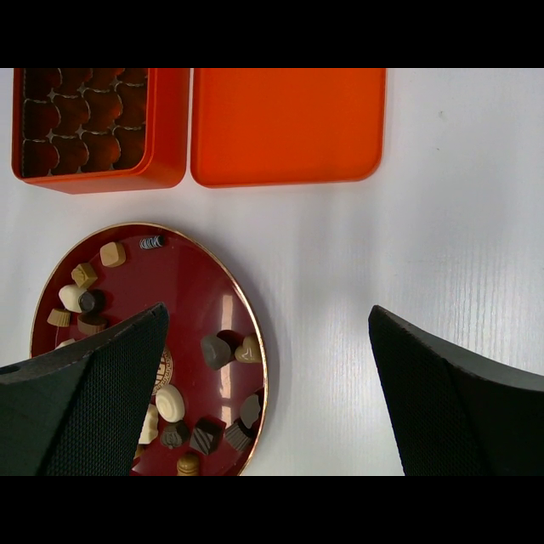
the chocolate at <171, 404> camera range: 33.4 centimeters
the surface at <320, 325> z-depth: 30.0 centimeters
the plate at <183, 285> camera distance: 34.6 centimeters
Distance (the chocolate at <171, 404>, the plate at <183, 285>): 12.1 centimeters
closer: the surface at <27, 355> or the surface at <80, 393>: The surface at <80, 393>
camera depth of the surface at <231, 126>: 32.8 centimeters
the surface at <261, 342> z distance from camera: 29.0 centimeters
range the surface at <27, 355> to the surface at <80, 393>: 45.1 centimeters
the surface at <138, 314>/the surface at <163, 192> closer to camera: The surface at <138, 314>
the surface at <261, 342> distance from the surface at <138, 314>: 17.4 centimeters
